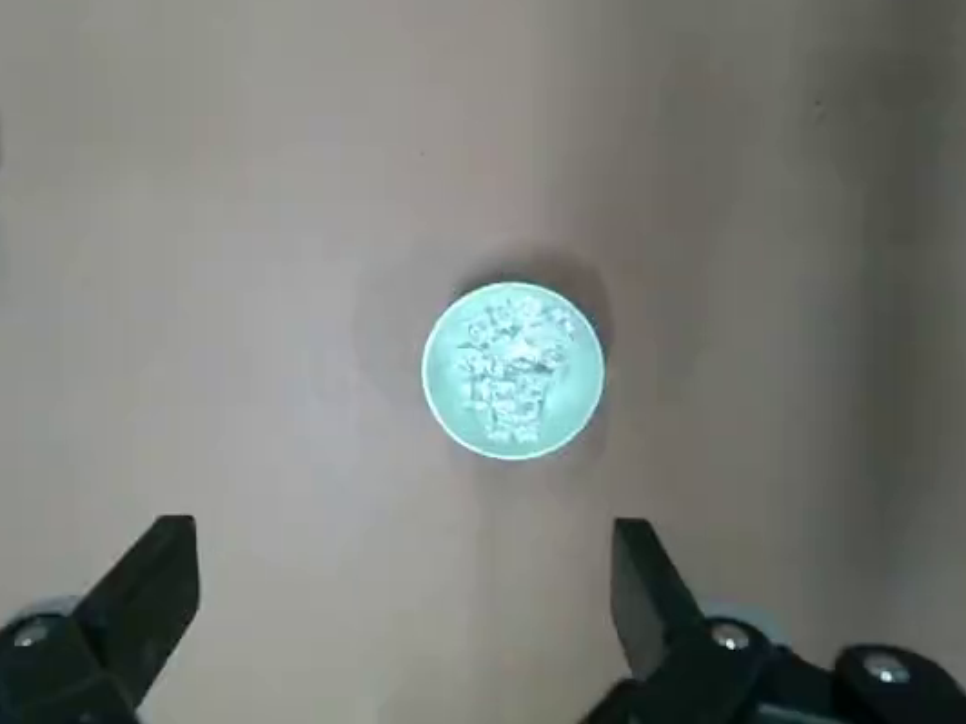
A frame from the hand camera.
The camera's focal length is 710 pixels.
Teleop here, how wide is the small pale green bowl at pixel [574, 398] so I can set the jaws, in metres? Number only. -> 0.141
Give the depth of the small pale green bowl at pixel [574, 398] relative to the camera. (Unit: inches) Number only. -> 21.9
